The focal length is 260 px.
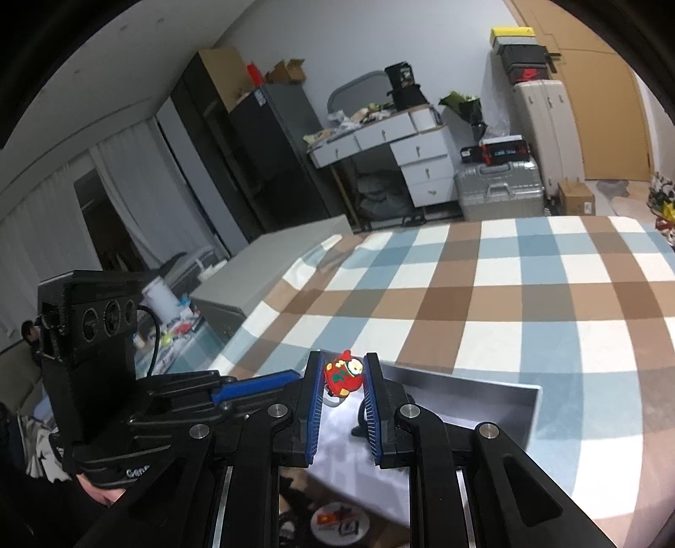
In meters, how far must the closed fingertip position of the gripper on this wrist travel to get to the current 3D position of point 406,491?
0.121

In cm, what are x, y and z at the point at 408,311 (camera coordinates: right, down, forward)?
(8.1, 2.3, 32.3)

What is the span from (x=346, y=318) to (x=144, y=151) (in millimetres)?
3674

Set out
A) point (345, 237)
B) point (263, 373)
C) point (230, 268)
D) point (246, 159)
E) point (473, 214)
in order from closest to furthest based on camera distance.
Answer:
point (263, 373) < point (345, 237) < point (230, 268) < point (473, 214) < point (246, 159)

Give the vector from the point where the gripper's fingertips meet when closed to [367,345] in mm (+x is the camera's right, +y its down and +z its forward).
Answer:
(27, 25, 176)

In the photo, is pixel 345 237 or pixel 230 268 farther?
pixel 230 268

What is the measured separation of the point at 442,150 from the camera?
4.279ft

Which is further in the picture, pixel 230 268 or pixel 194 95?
pixel 194 95

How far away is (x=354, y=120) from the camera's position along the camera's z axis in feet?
4.965

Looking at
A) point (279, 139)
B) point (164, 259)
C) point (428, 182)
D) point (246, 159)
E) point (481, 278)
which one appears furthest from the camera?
point (164, 259)

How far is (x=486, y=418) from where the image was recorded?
15.4 centimetres

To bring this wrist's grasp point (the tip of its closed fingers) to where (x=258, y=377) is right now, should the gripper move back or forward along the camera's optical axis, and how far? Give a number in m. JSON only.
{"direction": "forward", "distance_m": 0.023}

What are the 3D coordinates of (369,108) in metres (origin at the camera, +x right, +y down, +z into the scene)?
(0.169, -1.250, 1.440)

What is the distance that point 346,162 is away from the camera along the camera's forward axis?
202.0 centimetres

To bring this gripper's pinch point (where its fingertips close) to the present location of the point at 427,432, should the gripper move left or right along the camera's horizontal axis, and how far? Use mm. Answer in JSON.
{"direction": "right", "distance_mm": 24}

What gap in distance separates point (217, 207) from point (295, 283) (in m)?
2.756

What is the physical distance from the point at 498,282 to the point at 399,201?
163.5cm

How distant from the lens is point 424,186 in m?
1.527

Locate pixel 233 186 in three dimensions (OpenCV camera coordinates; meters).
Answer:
(-1.148, -1.112, 2.371)

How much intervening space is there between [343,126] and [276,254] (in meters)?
1.402

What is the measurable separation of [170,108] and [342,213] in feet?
8.195

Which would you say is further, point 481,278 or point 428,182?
point 428,182

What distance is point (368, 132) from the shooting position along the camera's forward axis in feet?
4.663

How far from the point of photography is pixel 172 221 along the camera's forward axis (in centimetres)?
271.3

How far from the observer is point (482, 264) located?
13.00 inches

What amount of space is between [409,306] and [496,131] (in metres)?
1.519

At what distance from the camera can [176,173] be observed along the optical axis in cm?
250.3
